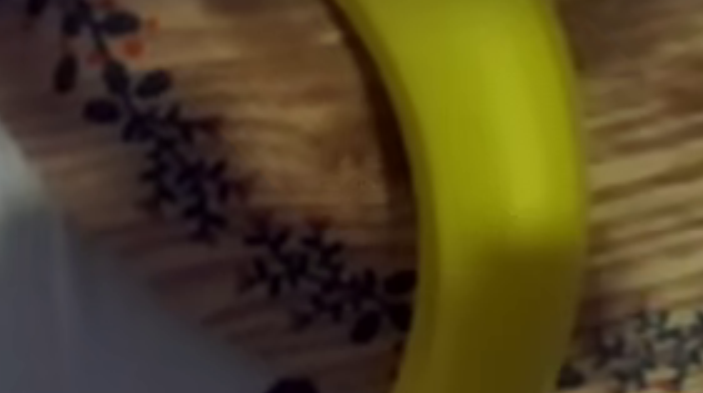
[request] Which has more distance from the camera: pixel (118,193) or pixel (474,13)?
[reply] Pixel (118,193).
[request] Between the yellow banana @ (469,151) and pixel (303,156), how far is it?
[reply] 47 millimeters.
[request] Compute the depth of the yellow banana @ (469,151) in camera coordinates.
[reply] 172 millimeters.
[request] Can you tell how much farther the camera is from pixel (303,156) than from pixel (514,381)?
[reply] 27 millimeters.
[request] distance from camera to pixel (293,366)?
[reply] 212 millimeters.
